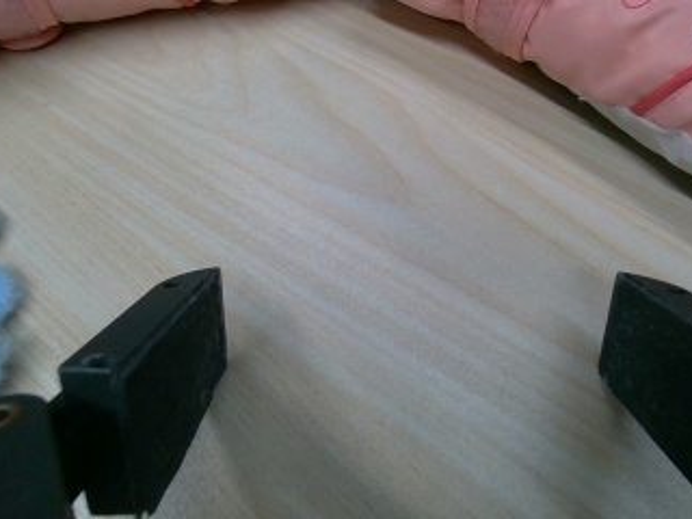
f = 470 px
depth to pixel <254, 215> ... 4.8 inches
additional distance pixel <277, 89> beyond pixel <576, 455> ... 2.1 inches
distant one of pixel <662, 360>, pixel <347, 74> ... pixel <347, 74>
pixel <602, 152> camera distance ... 5.1 inches
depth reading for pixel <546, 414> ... 3.8 inches
